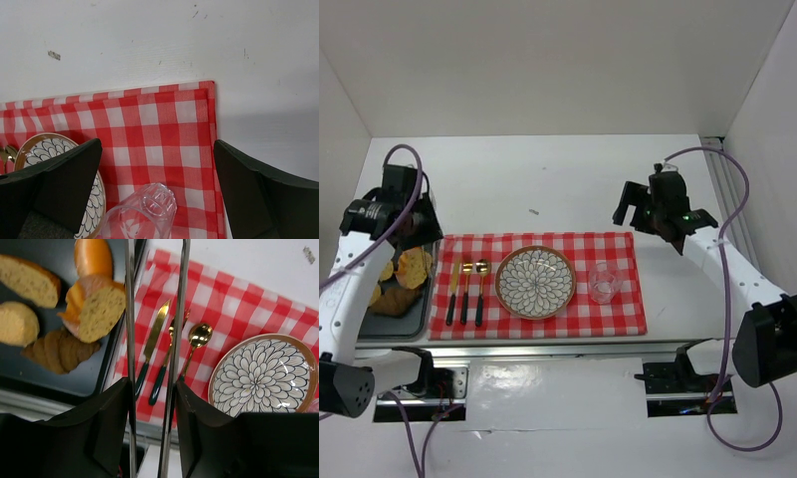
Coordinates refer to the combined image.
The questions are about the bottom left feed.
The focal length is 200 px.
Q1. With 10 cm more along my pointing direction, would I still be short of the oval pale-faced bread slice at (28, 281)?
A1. Yes.

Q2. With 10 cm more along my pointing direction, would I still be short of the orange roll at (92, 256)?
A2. Yes.

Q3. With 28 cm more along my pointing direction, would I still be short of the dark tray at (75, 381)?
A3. No.

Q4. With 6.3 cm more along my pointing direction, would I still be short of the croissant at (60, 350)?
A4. Yes.

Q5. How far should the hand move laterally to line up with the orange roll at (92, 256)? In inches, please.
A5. Left: 3.4 in.

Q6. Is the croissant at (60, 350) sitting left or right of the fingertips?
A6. Left.

